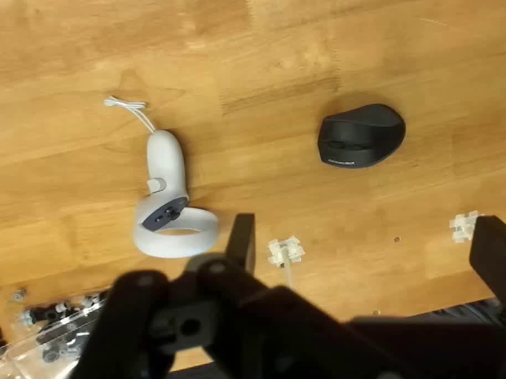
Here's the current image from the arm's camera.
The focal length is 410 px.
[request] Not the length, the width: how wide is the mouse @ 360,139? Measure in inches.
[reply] Best guess: 2.6 inches.
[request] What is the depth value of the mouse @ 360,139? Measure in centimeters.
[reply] That's 44.4 centimeters.
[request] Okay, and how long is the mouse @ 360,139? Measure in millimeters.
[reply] 102 millimeters or so.
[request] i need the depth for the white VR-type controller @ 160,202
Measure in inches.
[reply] I'd estimate 17.1 inches.
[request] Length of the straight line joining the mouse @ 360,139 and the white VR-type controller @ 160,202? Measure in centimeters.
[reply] Straight line: 22.7 centimeters.
